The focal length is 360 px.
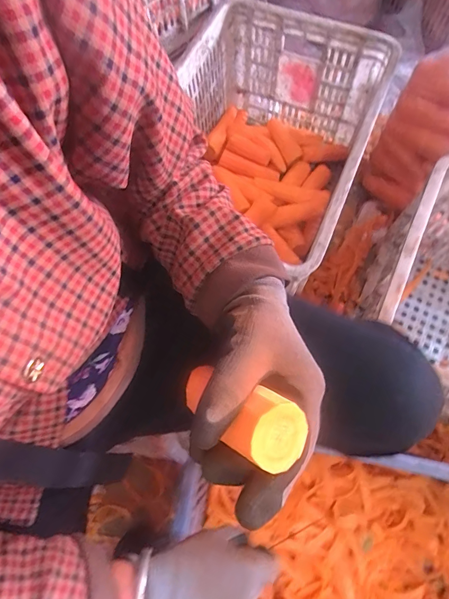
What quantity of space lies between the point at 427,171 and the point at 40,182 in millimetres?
676

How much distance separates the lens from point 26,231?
0.707 feet

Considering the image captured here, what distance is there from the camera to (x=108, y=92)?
19.5 cm

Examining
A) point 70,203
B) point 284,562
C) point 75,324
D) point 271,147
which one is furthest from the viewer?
point 271,147

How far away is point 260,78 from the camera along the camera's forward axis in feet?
2.579

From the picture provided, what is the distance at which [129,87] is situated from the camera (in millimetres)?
205

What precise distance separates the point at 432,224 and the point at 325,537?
575 mm

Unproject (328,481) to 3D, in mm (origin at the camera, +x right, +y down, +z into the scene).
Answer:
(168, 292, 593)

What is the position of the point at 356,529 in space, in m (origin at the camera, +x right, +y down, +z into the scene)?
(0.209, 0.362, 0.583)

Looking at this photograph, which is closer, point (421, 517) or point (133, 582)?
point (133, 582)

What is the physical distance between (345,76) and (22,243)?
726 mm

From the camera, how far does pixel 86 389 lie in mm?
318

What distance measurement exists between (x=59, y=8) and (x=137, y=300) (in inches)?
9.39

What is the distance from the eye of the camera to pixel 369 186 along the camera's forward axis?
812 mm

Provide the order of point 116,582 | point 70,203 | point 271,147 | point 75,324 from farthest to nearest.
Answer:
point 271,147 → point 116,582 → point 75,324 → point 70,203

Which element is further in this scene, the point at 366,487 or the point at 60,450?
the point at 366,487

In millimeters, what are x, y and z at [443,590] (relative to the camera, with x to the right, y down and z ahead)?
(356, 470, 599)

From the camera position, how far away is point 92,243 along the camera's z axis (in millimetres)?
249

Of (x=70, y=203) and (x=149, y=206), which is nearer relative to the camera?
(x=70, y=203)

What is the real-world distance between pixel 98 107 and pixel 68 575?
1.076 ft

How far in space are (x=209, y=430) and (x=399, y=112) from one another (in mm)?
707

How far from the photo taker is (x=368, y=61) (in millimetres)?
644

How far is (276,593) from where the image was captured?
22.93 inches
